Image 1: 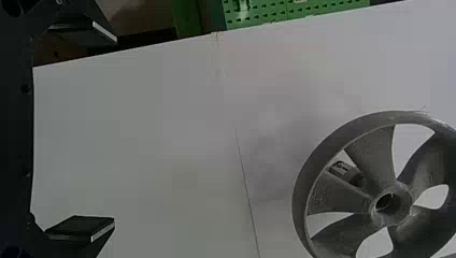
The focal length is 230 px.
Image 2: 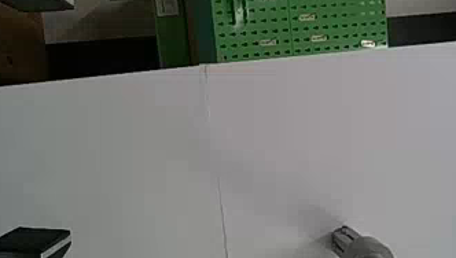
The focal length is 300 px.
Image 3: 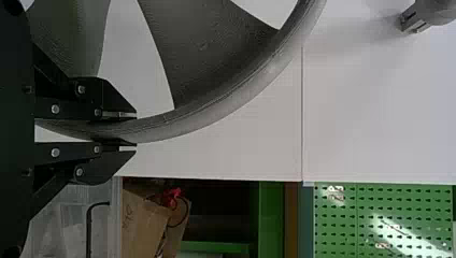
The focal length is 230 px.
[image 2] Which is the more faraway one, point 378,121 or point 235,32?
Given point 378,121 and point 235,32, the farther one from the lens is point 235,32.
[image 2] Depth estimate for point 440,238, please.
In camera coordinates, point 440,238 has a depth of 54.5 cm.
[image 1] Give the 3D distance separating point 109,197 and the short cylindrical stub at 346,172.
Between point 109,197 and the short cylindrical stub at 346,172, the distance is 44.2 cm.
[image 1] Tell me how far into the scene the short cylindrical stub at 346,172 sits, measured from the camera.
The distance from the camera to the short cylindrical stub at 346,172 is 42.9 cm.
